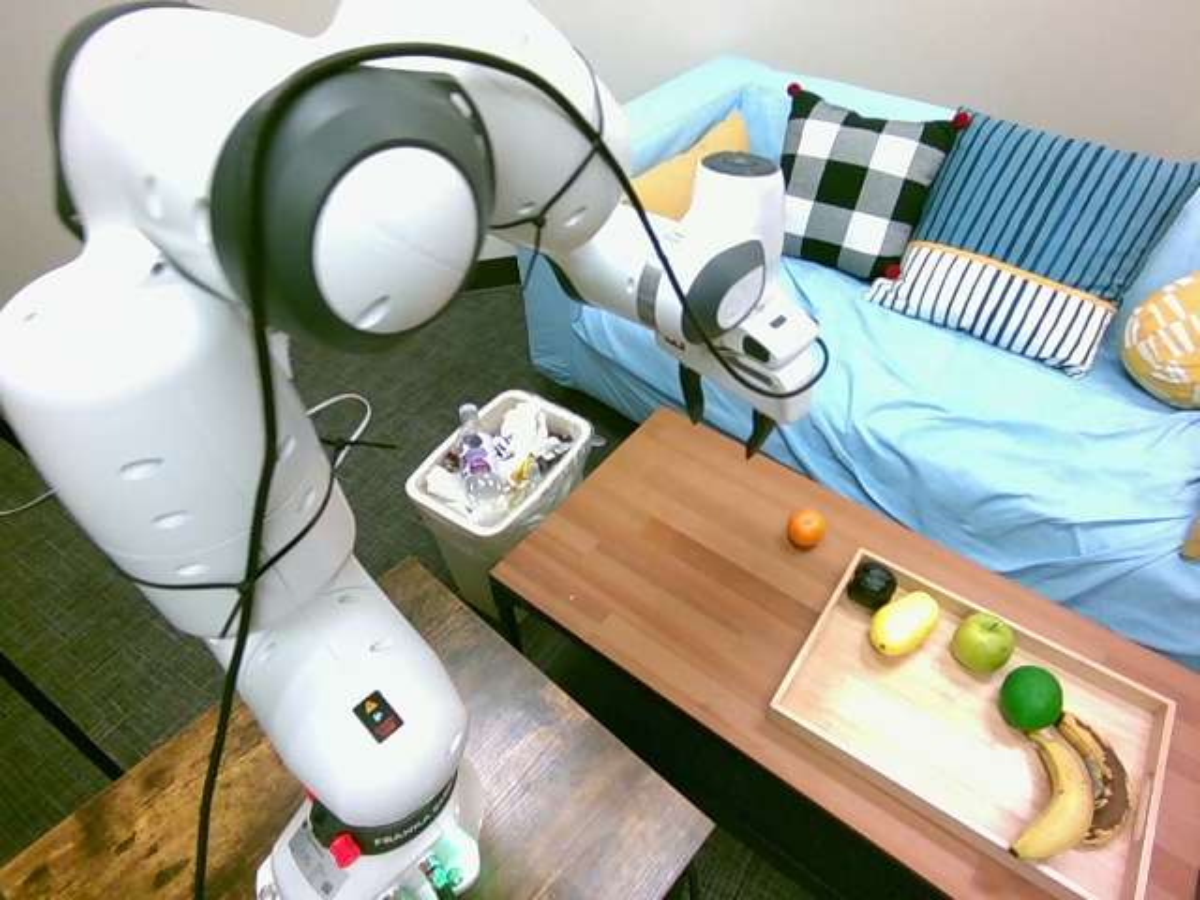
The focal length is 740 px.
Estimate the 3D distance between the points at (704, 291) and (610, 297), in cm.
9.7
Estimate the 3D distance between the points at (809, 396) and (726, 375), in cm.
9.5
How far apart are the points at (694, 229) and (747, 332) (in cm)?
13.4
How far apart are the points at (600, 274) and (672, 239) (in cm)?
7.3
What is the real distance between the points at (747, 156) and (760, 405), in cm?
26.4
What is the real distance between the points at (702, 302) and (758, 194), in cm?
11.1
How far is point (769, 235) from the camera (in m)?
0.675
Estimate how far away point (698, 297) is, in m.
0.622
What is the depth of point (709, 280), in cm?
61.8
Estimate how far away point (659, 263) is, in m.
0.632
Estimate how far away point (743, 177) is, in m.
0.635
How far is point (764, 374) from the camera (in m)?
0.770
